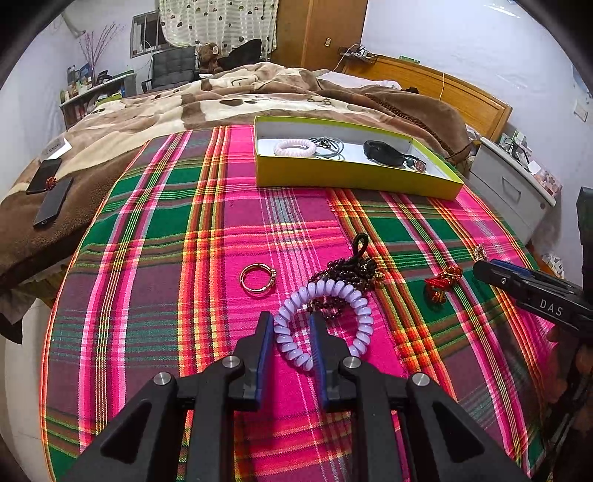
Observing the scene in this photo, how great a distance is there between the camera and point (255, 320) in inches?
5.04

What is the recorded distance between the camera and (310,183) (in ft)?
0.724

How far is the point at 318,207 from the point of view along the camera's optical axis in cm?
20.5

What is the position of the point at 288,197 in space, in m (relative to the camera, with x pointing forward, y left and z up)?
(0.209, 0.005, 0.059)

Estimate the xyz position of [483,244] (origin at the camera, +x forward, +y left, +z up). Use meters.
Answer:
(0.210, -0.235, 0.018)

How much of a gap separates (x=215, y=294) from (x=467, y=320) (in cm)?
19.3

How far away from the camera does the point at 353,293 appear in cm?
12.1

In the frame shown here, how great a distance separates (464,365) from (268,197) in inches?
8.55

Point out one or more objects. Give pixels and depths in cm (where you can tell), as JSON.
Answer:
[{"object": "brown blanket", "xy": [222, 99]}, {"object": "dark bead bracelet", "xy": [348, 268]}, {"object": "plaid cloth", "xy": [185, 230], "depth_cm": 16.7}, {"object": "lilac spiral bracelet", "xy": [335, 292]}, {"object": "gold ring", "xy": [257, 278]}, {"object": "red-gold knot charm", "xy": [443, 281], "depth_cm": 14.8}]

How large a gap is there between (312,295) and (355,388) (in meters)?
0.062

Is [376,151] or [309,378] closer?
[309,378]

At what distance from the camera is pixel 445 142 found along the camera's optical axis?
2.132 ft

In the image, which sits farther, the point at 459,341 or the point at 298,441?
the point at 459,341

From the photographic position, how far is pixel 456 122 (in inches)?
23.97

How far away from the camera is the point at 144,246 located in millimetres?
152

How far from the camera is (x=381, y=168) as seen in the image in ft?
0.704

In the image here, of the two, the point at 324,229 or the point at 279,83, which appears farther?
the point at 279,83

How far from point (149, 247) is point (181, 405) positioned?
0.431ft
